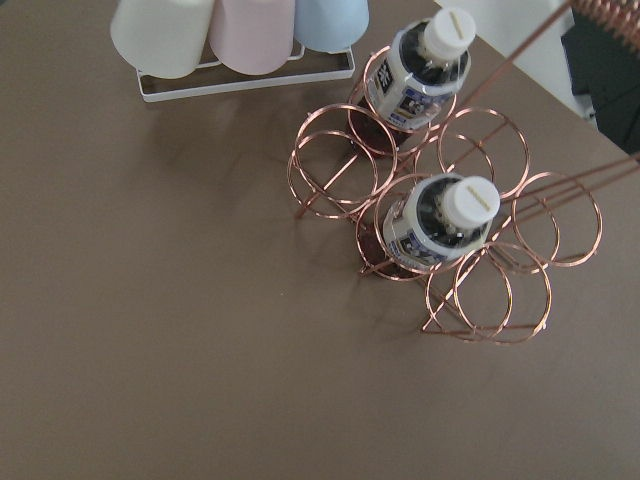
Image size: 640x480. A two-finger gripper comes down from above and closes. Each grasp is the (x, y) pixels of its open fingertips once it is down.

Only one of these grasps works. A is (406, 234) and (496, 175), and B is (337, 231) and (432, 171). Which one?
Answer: A

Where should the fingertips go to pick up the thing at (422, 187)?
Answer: [[454, 149], [468, 267]]

